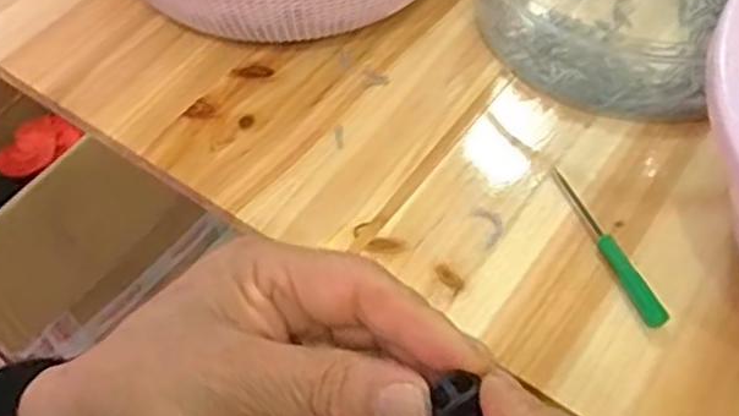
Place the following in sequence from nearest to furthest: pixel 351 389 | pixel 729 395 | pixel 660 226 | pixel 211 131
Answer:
pixel 351 389
pixel 729 395
pixel 660 226
pixel 211 131

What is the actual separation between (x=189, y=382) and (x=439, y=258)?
18.1 cm

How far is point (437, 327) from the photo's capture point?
231 millimetres

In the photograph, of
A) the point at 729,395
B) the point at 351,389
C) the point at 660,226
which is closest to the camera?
the point at 351,389

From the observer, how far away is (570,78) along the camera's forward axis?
444 millimetres

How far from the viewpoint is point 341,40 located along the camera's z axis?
0.489m

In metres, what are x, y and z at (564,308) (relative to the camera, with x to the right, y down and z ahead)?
(0.090, 0.047, 0.372)

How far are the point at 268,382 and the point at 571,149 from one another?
10.00 inches

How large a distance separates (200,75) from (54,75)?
9.2 cm

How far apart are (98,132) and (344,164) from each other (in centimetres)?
14.7

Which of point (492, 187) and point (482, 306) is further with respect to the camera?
point (492, 187)

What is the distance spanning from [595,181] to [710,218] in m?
0.058

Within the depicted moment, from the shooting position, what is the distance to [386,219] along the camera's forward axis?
407mm

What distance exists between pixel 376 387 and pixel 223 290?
5.7 centimetres

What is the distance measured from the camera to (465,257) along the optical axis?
0.391 metres

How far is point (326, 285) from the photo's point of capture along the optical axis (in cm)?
24.3

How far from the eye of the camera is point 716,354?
35.3cm

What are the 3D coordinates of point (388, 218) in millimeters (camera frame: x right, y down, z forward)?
(10, 5, 408)

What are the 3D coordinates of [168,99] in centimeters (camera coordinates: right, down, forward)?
(-11.8, -6.3, 46.8)

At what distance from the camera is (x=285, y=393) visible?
23.5 cm

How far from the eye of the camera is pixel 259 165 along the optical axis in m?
0.437

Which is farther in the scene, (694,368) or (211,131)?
(211,131)
